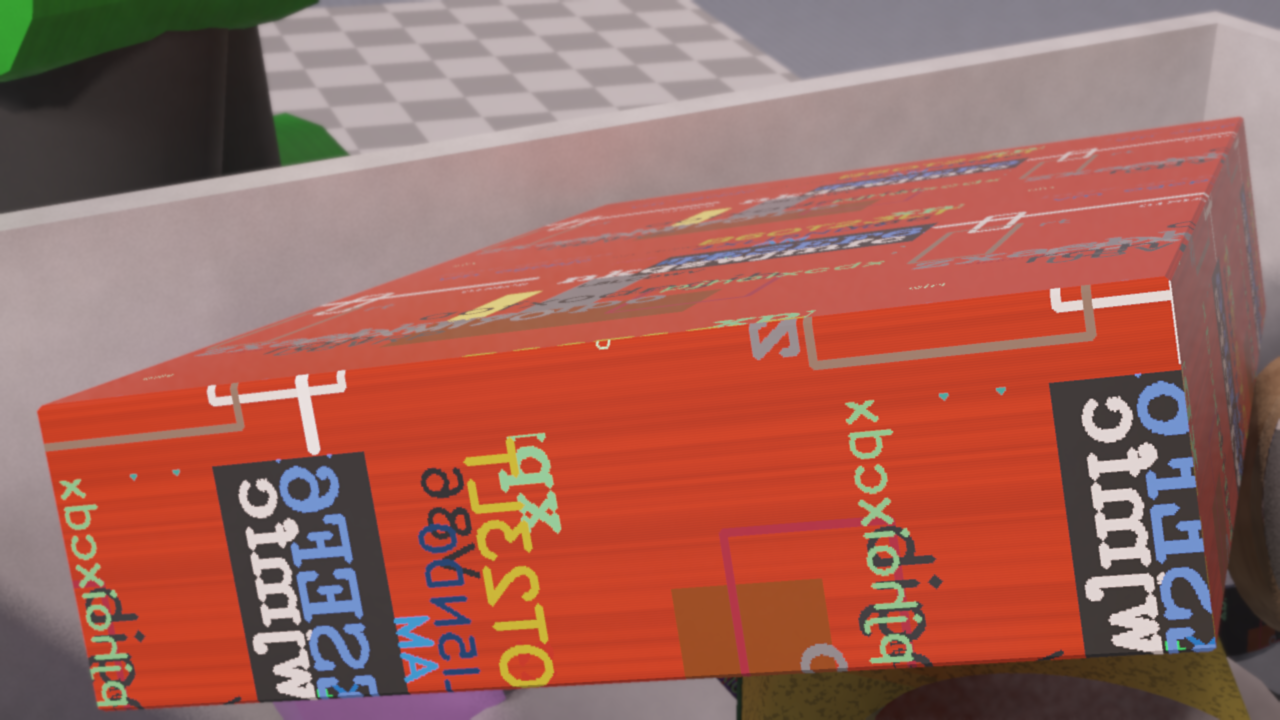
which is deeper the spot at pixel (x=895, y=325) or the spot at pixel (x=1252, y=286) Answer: The spot at pixel (x=1252, y=286).
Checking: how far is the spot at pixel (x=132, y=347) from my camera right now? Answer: 57.8 cm.
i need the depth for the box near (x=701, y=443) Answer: 32.2 cm.
